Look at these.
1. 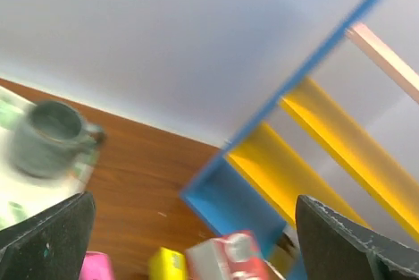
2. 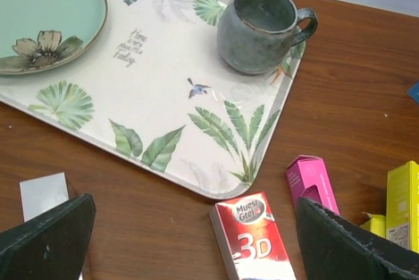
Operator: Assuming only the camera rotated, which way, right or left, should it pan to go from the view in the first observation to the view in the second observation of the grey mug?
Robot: Left.
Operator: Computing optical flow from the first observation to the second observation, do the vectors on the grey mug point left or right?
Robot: Right.
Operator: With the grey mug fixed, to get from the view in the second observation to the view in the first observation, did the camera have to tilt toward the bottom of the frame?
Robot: No.
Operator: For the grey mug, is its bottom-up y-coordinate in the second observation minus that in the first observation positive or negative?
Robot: Positive.
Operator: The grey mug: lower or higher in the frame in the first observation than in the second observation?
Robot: Lower.
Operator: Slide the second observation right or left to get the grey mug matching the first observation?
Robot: Left.
